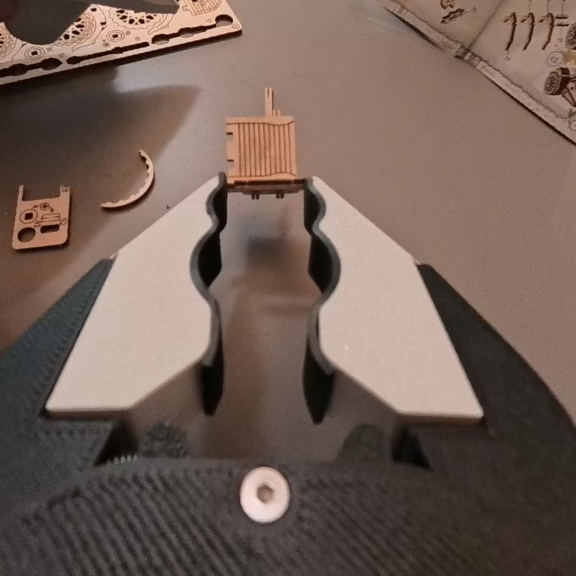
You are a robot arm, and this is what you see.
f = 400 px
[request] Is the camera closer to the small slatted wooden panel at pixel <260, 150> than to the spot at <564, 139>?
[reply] yep
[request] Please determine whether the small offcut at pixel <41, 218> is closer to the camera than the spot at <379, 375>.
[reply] nope
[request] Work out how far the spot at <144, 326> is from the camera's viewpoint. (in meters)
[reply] It's roughly 0.078 meters from the lens.
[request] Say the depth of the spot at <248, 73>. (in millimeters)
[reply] 214 millimeters from the camera.
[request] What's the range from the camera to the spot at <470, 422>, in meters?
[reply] That's 0.069 meters.
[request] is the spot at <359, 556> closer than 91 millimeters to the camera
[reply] yep
